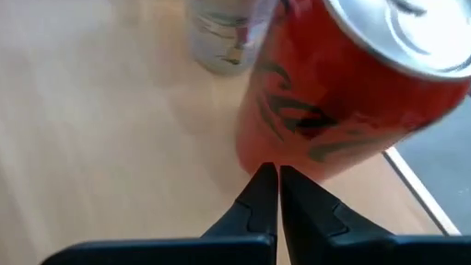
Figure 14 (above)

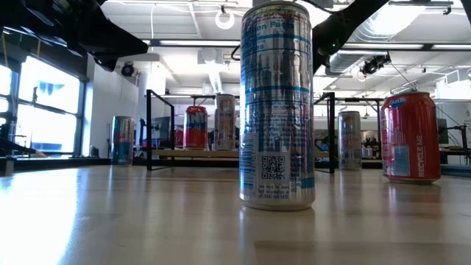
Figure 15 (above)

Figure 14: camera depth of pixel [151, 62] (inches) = 8.0
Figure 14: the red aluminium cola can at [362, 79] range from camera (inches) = 2.8
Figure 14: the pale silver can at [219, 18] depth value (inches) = 6.0
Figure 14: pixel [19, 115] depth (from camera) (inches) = 7.1
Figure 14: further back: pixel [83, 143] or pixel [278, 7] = pixel [83, 143]
